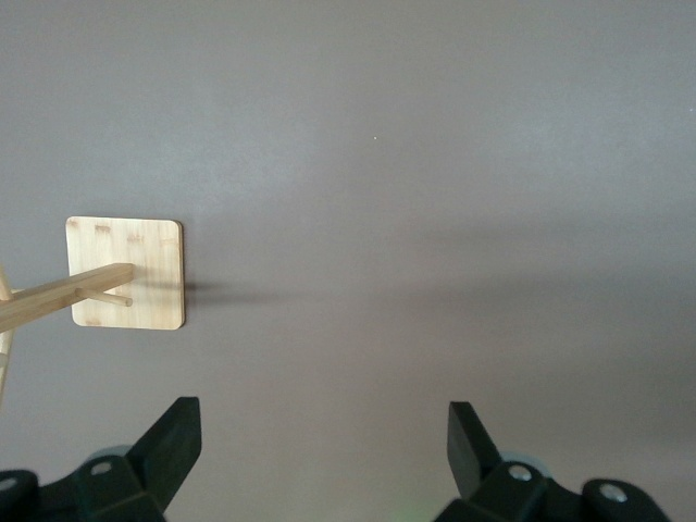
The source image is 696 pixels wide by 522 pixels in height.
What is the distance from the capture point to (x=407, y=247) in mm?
604

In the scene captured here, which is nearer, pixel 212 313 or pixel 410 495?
pixel 212 313

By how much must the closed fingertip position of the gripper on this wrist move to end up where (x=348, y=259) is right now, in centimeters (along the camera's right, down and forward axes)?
(0.6, -7.1, 44.3)

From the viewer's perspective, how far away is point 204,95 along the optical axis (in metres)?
0.570

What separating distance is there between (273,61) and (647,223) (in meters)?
0.571

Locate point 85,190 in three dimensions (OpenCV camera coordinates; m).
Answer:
(-0.376, -0.106, 0.591)

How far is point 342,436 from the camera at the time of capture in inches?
25.69

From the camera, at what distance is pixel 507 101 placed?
571mm

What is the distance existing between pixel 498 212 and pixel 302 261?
28.7 cm

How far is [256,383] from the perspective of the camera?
63.9 centimetres

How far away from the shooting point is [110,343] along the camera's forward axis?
0.629 m

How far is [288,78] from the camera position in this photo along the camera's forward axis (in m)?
0.566

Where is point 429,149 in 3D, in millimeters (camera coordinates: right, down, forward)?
(107, -160, 581)

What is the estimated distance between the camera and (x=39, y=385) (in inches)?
25.19

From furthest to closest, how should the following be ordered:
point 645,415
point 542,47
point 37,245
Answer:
point 645,415 > point 37,245 > point 542,47

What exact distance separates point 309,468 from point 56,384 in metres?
0.410

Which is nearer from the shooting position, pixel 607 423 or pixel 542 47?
pixel 542 47

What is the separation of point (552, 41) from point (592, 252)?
0.295 meters

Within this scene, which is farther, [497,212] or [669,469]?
[669,469]

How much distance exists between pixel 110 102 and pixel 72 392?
17.10 inches

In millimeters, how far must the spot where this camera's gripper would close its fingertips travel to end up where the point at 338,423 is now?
518

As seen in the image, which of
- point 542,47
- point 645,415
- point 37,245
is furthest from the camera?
point 645,415

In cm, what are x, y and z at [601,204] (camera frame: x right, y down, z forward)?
(35.6, -8.6, 59.4)

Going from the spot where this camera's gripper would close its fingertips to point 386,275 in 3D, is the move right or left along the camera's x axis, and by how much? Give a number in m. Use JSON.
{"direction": "right", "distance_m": 0.061}

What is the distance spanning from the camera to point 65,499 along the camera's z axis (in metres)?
0.102

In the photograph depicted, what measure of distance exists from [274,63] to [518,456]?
67.9cm

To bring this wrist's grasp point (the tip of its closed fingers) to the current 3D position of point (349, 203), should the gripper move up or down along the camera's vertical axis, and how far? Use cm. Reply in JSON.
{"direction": "up", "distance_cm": 14.9}
